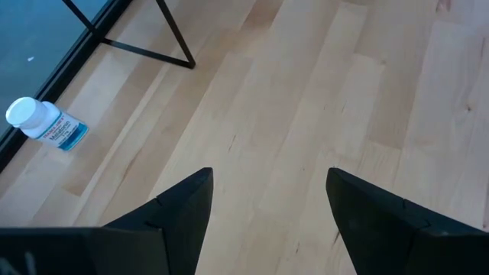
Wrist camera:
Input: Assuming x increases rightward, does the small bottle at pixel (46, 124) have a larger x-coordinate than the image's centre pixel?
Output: no
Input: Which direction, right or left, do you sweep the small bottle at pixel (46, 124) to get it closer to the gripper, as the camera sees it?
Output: right
